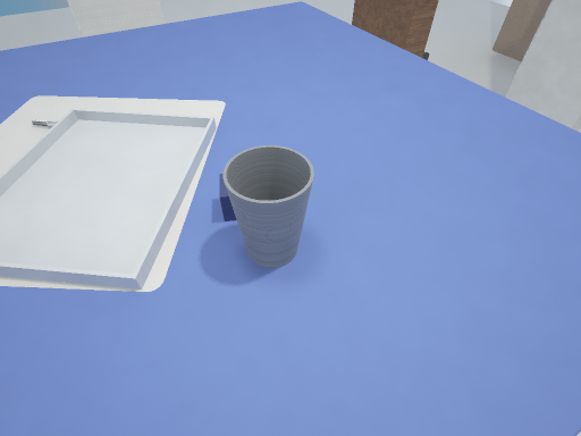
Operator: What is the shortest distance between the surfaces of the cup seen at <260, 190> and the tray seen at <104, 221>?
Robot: 91 mm
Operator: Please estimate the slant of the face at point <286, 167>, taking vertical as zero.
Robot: 7°
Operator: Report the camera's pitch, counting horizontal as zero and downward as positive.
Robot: 47°
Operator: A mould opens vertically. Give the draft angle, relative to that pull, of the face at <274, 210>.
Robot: 7°
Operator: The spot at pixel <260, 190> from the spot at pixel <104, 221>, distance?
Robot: 192 mm
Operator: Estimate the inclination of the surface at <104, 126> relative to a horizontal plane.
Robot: 3°
